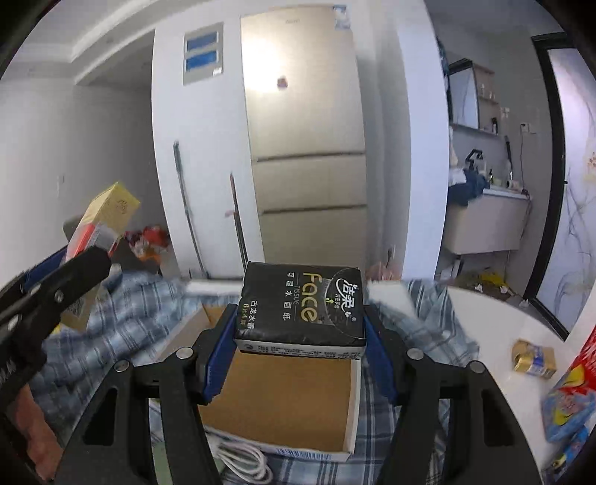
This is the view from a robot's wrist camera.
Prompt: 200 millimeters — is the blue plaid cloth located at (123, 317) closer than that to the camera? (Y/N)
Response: N

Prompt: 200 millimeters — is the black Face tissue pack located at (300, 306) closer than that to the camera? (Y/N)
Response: Y

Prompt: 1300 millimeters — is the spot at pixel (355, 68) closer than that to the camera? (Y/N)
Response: Y

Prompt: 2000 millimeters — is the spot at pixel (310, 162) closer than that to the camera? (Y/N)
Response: Y

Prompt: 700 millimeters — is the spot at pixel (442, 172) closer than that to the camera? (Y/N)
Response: N

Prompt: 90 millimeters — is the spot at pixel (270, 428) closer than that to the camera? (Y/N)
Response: N

